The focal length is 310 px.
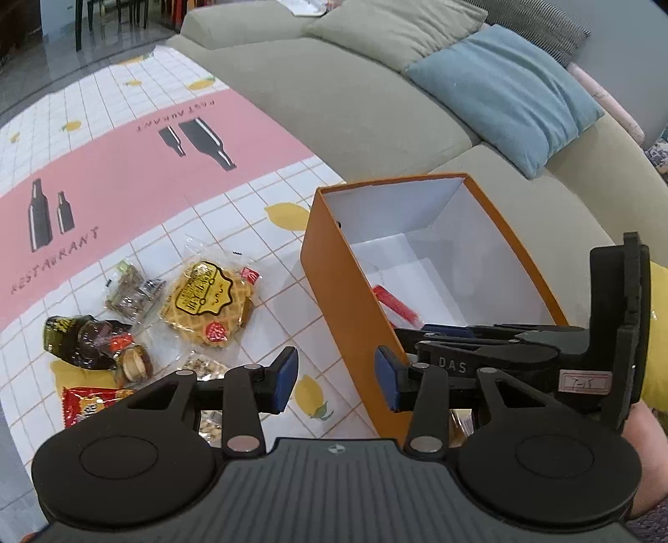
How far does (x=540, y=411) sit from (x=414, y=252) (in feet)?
1.179

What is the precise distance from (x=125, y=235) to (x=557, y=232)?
2.479 ft

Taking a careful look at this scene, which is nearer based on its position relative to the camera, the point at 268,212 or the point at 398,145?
the point at 268,212

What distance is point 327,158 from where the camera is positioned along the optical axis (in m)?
0.473

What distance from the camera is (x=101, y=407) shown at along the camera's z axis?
0.678 feet

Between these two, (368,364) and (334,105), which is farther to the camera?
(334,105)

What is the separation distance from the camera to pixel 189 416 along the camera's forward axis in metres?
0.072

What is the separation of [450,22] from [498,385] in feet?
3.368

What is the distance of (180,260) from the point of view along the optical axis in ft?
1.078

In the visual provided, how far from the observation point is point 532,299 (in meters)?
0.309

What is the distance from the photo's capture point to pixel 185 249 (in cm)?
33.7

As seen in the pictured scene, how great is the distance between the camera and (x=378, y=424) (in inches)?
10.85

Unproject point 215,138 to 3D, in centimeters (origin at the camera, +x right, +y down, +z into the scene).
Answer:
(-19.7, -23.1, 44.7)

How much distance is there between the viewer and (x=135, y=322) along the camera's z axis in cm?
26.2

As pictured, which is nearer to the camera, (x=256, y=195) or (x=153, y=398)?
(x=153, y=398)

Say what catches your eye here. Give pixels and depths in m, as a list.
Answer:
- waffle pack [209, 305]: 0.284 m

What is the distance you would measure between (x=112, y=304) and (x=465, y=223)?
0.433m

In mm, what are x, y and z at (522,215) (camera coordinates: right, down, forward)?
(358, -122, 512)
